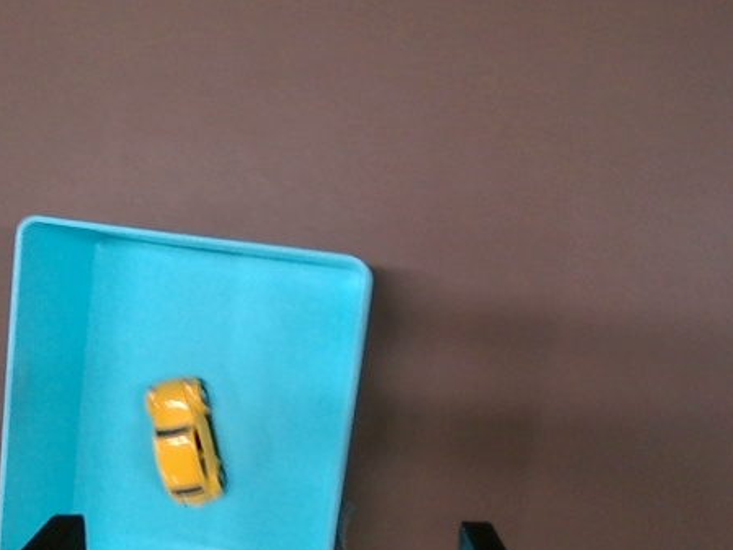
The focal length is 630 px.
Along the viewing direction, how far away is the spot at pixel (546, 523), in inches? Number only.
20.2

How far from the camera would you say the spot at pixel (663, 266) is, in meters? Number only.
0.505

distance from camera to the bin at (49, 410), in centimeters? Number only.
47.2

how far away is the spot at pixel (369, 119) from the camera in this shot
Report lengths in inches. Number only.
19.9

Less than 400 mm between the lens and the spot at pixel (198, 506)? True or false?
false

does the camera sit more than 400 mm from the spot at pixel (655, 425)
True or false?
true

